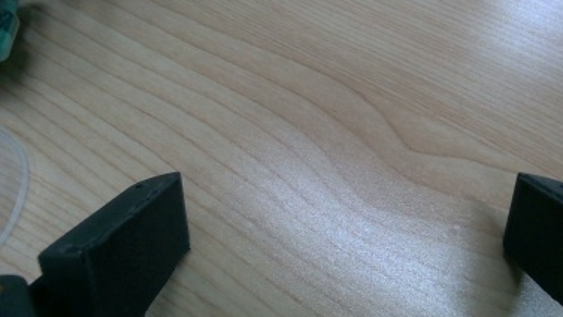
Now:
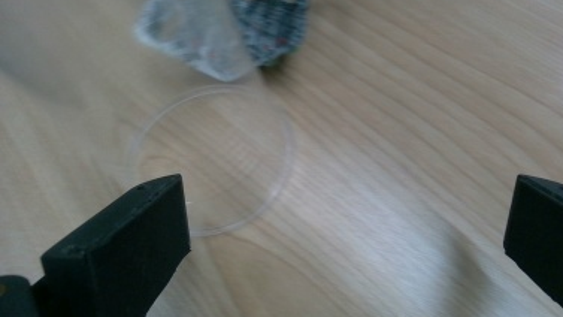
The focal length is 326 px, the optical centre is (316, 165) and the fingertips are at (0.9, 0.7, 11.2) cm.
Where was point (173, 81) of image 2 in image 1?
out of view
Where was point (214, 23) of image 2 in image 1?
out of view
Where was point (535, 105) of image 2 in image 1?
[312, 75]
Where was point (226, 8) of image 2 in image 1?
out of view
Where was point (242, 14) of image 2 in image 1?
out of view
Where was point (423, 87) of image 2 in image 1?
[192, 75]
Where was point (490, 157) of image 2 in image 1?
[259, 144]
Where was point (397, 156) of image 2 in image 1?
[154, 162]
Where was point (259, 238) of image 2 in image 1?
out of view
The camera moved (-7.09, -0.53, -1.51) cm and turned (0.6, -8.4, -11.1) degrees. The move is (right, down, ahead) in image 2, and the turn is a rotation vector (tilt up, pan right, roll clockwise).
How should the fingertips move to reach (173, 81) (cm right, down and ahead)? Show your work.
Same point in image 1: out of view, so can't triangulate
Depth ≈ 15.7 cm
Right of the camera = (x - centre x) × depth / focal length = (173 - 316) × 15.7 / 326 = -6.9 cm
Down from the camera = (y - centre y) × depth / focal length = (81 - 165) × 15.7 / 326 = -4.0 cm
Offset = (right, down, depth) - fingertips = (-6.9, -4.0, 15.7) - (0.9, 0.7, 11.2) = (-7.8, -4.7, 4.5) cm
Between the fingers? no
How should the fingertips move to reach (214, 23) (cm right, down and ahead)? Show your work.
Same point in image 1: out of view, so can't triangulate
Depth ≈ 16.2 cm
Right of the camera = (x - centre x) × depth / focal length = (214 - 316) × 16.2 / 326 = -5.1 cm
Down from the camera = (y - centre y) × depth / focal length = (23 - 165) × 16.2 / 326 = -7.1 cm
Offset = (right, down, depth) - fingertips = (-5.1, -7.1, 16.2) - (0.9, 0.7, 11.2) = (-6.0, -7.8, 5.0) cm
Between the fingers? no
